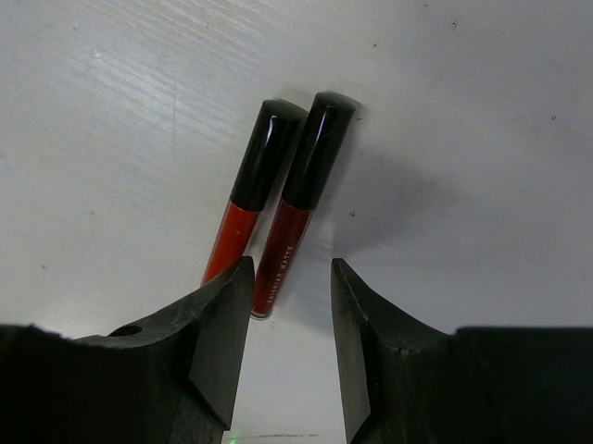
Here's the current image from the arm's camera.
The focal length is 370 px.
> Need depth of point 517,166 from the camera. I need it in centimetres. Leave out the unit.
12.1
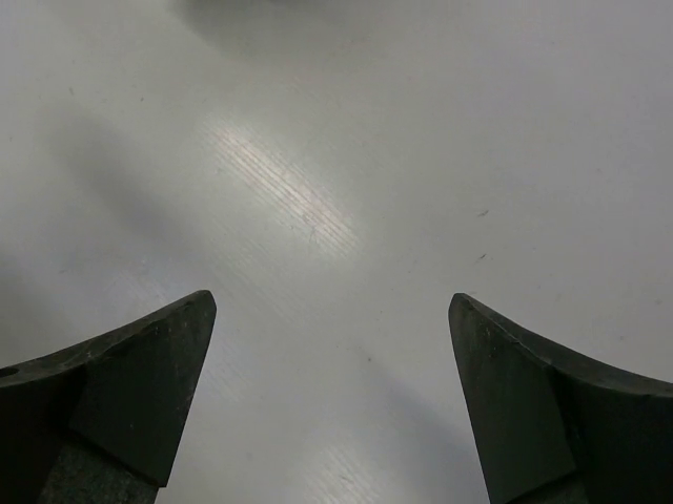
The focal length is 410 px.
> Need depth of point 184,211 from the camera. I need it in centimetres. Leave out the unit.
37.2
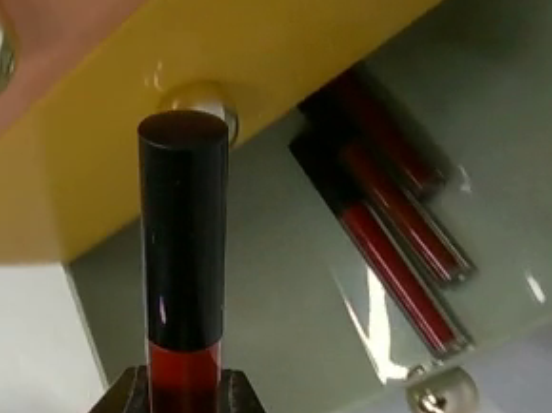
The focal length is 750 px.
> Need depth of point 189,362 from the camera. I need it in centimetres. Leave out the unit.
13.0
